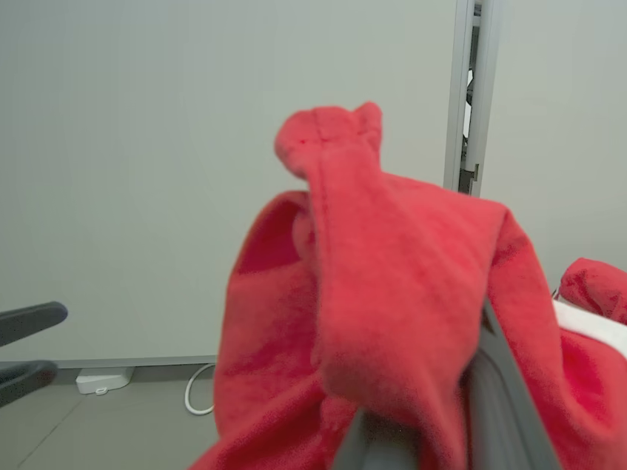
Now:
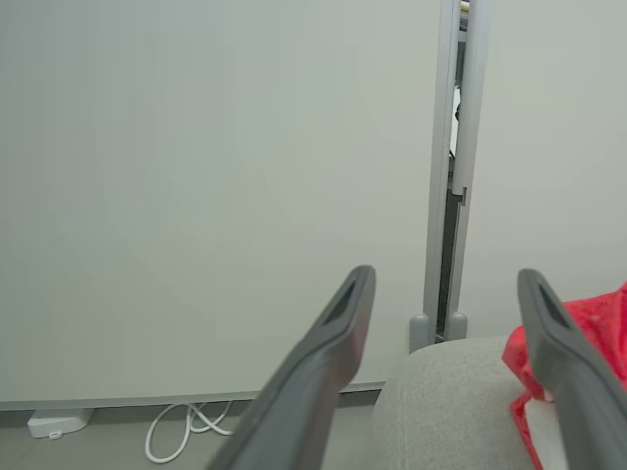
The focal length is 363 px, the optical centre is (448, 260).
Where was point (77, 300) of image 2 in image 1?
[123, 267]
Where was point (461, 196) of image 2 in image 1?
[473, 172]
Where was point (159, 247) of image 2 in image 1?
[198, 218]
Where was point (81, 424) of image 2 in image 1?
[124, 382]
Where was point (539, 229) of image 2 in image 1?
[545, 204]
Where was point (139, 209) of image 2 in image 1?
[180, 183]
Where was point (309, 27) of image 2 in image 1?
[335, 13]
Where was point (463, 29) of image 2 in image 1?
[477, 14]
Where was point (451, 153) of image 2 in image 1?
[464, 135]
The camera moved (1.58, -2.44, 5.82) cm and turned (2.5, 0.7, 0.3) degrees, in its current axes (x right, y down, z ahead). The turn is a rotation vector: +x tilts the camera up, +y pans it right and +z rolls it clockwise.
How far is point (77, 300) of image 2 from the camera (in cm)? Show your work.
Same point in image 1: (123, 267)
Lens distortion: too large to triangulate
Estimated depth ≈ 59.2 cm
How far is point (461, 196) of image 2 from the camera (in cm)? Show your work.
Same point in image 1: (473, 172)
Lens distortion: small
Corrected for the turn = (473, 172) rotated by (-2.5, -0.7, -0.3) degrees = (468, 189)
Shift in x = 468 - 461 = 7 px, too small to triangulate
Estimated depth ≈ 66.1 cm
